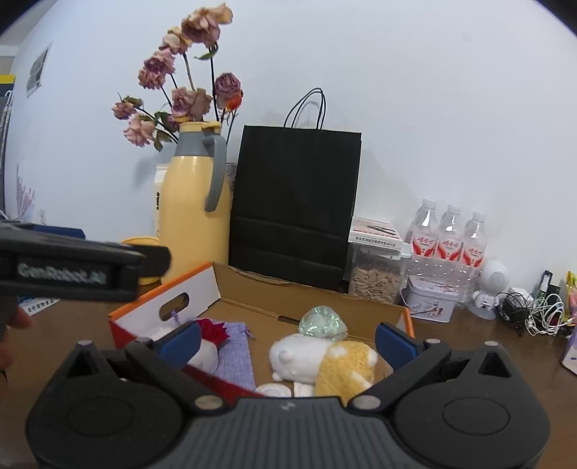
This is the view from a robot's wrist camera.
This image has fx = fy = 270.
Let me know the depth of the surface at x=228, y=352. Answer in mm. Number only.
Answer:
329
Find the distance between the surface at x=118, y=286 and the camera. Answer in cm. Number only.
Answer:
9.6
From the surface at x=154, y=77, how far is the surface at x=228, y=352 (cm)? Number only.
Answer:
58.8
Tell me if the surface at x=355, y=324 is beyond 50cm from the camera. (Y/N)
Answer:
N
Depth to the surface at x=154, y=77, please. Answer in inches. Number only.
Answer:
17.4
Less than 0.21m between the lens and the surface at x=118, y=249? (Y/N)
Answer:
Y
